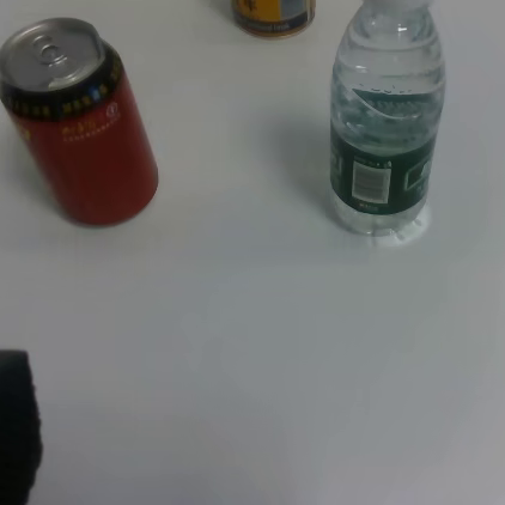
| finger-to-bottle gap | 9.9 inches |
